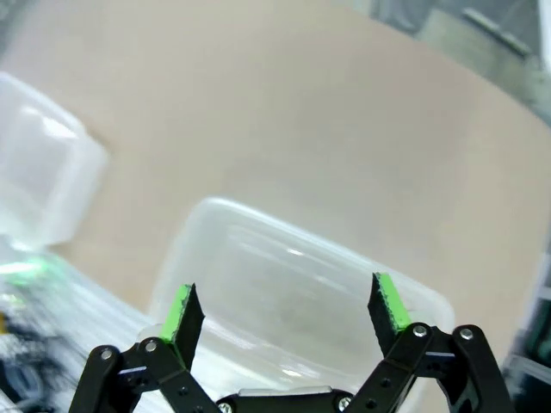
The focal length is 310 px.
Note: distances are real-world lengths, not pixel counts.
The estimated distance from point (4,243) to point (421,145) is 85.8 centimeters.
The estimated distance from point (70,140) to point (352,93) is 48.6 centimeters.
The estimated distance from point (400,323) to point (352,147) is 35.7 centimeters.
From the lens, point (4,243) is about 51.9 centimeters away.
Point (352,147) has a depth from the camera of 43.3 centimeters.
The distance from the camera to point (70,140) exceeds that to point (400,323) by 35.7 centimeters.
